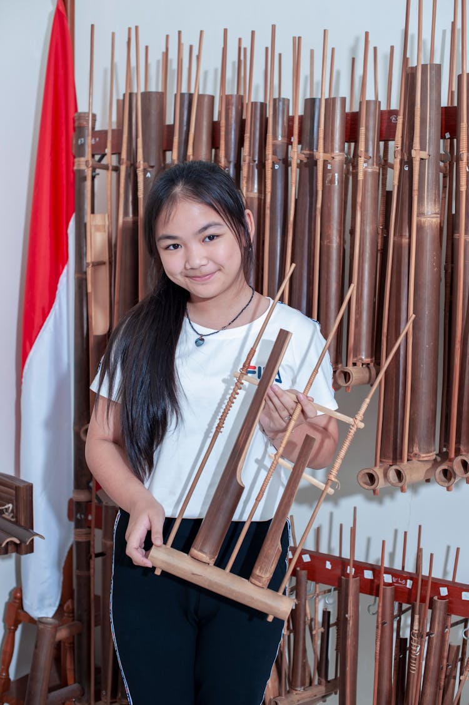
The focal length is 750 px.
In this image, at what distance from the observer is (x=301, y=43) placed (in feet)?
6.69

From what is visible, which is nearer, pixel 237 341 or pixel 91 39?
pixel 237 341

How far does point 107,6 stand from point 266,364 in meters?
1.73

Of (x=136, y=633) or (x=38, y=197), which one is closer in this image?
(x=136, y=633)

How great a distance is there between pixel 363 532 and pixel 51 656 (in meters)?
1.03

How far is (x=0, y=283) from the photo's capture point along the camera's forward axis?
8.20 feet

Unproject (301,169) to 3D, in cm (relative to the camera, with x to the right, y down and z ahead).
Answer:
(18, -48, 196)

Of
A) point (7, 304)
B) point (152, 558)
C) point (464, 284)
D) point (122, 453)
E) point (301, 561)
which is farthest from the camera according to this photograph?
point (7, 304)

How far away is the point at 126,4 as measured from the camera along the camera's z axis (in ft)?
8.01

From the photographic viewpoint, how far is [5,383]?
8.20ft

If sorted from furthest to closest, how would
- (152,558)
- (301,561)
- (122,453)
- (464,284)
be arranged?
(301,561) → (464,284) → (122,453) → (152,558)

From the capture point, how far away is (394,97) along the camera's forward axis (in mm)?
2094

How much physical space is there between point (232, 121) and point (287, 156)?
191mm

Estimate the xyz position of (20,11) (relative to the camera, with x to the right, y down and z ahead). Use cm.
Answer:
(-71, -113, 248)

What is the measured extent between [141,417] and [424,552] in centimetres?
118

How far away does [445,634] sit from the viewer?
6.24ft

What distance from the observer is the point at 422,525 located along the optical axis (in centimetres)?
217

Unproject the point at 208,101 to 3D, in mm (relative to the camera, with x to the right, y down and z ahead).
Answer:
(-71, -691, 2059)

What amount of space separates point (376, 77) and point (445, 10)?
27 centimetres

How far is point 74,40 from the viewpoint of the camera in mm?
2518

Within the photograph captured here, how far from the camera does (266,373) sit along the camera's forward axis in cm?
119

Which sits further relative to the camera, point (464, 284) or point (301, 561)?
point (301, 561)

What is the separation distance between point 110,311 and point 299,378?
1.11m
